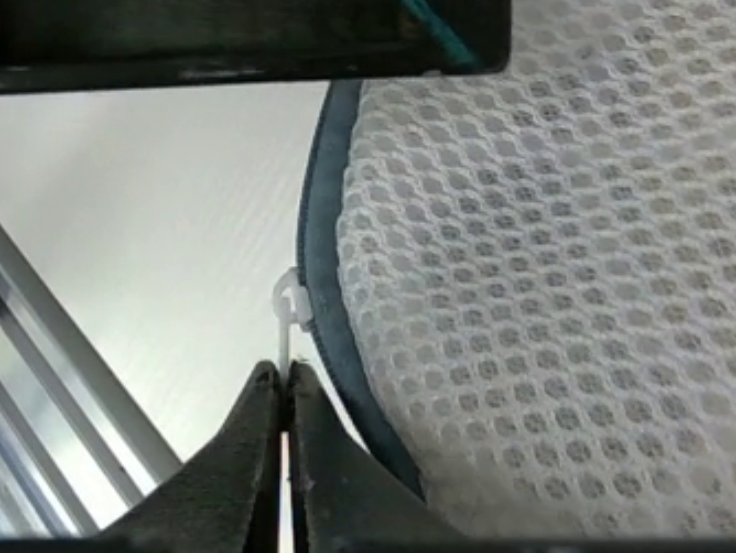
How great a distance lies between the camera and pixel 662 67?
23.2 cm

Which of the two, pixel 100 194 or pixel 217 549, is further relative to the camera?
pixel 100 194

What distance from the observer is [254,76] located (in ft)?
0.363

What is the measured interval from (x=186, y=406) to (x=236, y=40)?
0.758 feet

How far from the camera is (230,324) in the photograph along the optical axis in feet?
1.013

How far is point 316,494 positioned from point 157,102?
0.875 ft

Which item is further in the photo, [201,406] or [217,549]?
[201,406]

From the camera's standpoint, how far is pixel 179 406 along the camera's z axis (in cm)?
32.2

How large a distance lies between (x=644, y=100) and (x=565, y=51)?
25 millimetres

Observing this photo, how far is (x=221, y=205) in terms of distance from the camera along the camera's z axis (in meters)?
0.311

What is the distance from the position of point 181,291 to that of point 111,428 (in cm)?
6.8

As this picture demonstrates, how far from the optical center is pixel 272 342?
0.299 meters

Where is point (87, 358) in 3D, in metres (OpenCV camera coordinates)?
(-0.117, 0.034, 0.351)

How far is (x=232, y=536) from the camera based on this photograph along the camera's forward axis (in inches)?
3.06

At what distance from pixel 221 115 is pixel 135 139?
0.150 feet

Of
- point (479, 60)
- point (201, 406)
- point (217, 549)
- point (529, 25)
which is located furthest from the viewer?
point (201, 406)

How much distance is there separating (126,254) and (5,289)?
0.081 meters

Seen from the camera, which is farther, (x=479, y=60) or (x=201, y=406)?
(x=201, y=406)

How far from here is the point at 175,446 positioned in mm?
323

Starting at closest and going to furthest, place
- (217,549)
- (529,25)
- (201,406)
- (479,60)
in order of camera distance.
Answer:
(217,549) < (479,60) < (529,25) < (201,406)

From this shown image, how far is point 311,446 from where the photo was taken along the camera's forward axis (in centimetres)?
10.5

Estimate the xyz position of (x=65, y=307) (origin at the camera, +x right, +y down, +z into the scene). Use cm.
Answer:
(-12.9, 1.3, 35.8)

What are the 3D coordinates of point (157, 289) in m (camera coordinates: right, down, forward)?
(-0.082, 0.005, 0.328)
